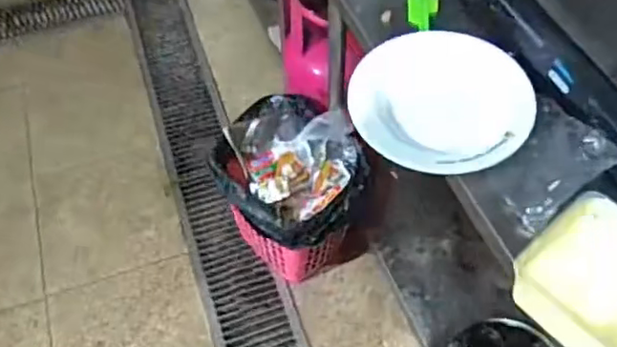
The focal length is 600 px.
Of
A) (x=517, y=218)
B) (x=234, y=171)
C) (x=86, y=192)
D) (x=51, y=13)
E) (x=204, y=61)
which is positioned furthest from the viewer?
(x=51, y=13)

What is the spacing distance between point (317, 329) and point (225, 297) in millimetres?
267

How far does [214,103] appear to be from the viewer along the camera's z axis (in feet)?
6.574

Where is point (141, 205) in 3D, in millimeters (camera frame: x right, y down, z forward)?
(-491, 94, 1773)

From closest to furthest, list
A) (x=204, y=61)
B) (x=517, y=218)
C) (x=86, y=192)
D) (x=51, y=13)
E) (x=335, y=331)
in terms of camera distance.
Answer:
(x=517, y=218) → (x=335, y=331) → (x=86, y=192) → (x=204, y=61) → (x=51, y=13)

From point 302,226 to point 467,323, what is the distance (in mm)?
440

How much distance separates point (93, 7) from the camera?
88.72 inches

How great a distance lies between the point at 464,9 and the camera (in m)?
0.946

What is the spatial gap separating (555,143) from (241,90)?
1.437 metres

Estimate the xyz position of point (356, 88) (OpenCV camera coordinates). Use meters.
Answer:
(0.067, -0.119, 0.838)

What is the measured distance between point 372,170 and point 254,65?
80.0 cm

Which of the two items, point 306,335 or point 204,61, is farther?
point 204,61

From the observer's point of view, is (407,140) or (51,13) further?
(51,13)

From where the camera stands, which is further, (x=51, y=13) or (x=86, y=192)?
(x=51, y=13)

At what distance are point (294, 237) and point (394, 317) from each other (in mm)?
399

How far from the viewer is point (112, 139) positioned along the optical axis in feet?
6.357

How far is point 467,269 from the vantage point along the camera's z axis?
4.628 ft

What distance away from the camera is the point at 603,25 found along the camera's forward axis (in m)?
0.858

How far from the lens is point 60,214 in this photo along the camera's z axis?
1761mm

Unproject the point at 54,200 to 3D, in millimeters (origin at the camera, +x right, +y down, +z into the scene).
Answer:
(-757, 81, 1795)

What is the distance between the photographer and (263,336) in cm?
160.2

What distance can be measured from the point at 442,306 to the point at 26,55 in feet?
5.616

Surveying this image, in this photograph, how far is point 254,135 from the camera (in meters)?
1.413
